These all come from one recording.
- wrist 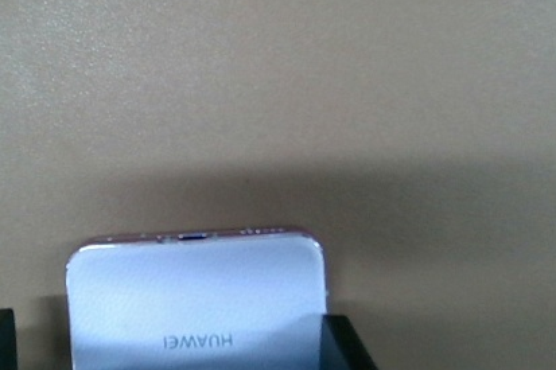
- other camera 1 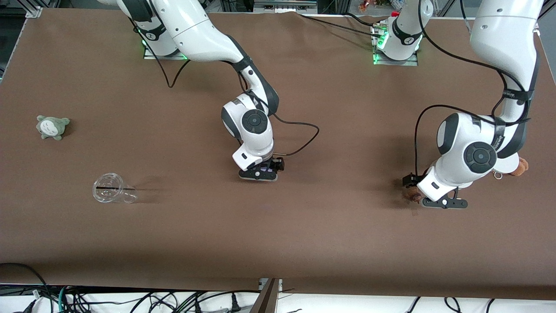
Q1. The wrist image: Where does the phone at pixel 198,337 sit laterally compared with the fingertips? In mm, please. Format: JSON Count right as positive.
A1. {"right_mm": 8}

